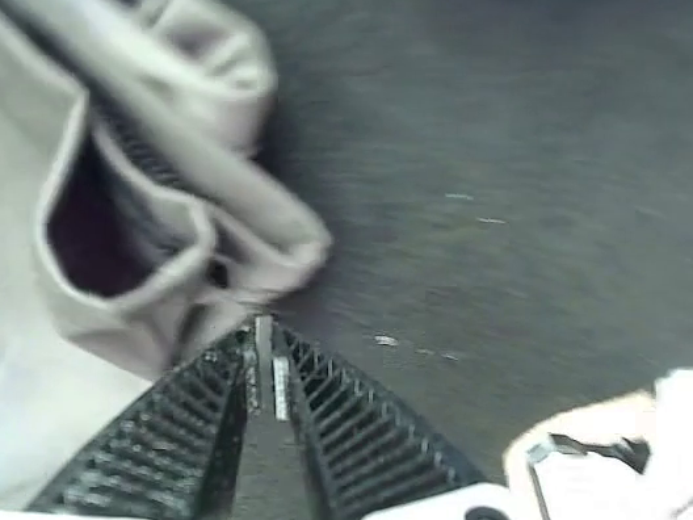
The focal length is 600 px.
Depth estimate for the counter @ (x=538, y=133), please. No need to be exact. 16 centimetres
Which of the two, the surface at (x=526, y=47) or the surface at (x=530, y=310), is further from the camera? The surface at (x=530, y=310)
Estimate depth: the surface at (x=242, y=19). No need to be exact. 15 centimetres
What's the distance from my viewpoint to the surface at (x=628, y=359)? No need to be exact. 18 centimetres
